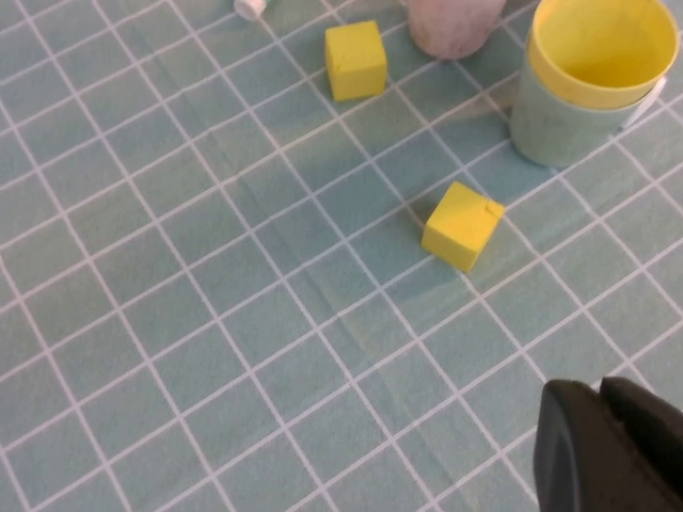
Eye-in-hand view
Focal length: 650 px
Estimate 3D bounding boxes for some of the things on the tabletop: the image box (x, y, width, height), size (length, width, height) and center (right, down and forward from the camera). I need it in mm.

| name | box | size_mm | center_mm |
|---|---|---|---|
| yellow cube | [422, 182, 83, 90] | [38, 35, 35] | [73, -15, 399] |
| light green cup | [510, 60, 156, 107] | [79, 33, 77] | [141, -78, 400] |
| yellow cube | [325, 21, 62, 80] | [38, 36, 37] | [8, -129, 444] |

